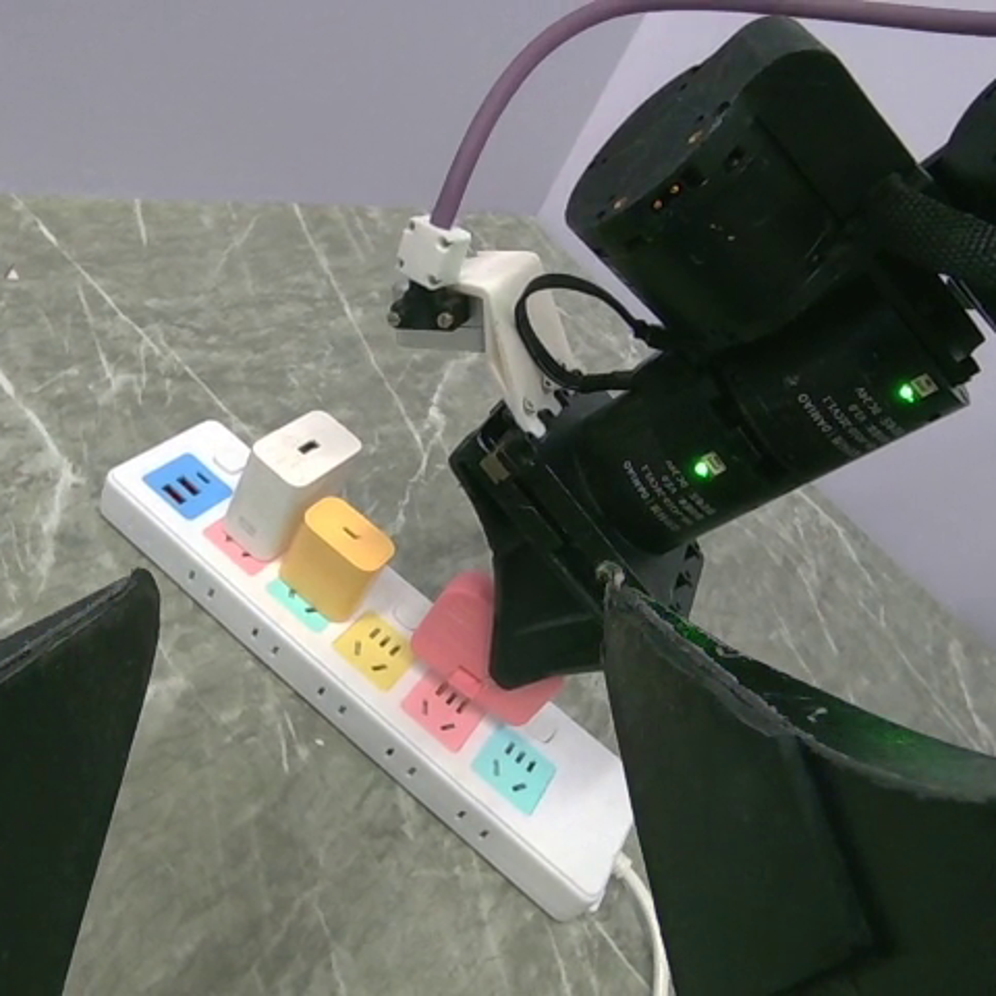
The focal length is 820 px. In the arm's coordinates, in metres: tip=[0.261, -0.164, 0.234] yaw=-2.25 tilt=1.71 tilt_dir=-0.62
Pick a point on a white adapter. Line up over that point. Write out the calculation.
White adapter: at (299, 465)
Spot straight below the gripper: (156, 979)
Error right in the picture ~ 0.004 m
Error up in the picture ~ 0.188 m
Picture right, in the arm's axes = (cos(yaw), sin(yaw)) = (cos(-2.25), sin(-2.25)) = (-0.628, -0.778)
Picture up, in the arm's axes = (-sin(yaw), cos(yaw)) = (0.778, -0.628)
Move = error right * picture right + error up * picture up = 0.004 * (-0.628, -0.778) + 0.188 * (0.778, -0.628) = (0.144, -0.121) m
Goal = tip + move = (0.261, -0.164) + (0.144, -0.121) = (0.405, -0.285) m
Distance to move = sqrt(0.144**2 + (-0.121)**2) = 0.188 m
Lined up before the move (within 0.02 m)? 0.188 >= 0.02, so no
